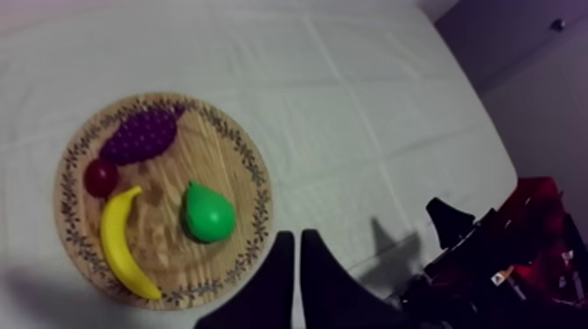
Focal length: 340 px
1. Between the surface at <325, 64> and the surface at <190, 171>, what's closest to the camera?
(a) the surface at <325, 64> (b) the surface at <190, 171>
(b) the surface at <190, 171>
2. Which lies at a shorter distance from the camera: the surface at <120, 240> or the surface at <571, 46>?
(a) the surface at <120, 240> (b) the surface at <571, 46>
(a) the surface at <120, 240>
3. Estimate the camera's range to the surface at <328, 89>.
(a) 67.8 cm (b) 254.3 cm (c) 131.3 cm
(a) 67.8 cm
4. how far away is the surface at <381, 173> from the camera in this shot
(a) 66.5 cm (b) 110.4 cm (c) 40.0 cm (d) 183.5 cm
(a) 66.5 cm
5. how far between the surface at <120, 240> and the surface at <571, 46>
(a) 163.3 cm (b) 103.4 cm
(a) 163.3 cm
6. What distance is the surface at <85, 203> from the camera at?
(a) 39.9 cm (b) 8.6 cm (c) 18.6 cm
(a) 39.9 cm
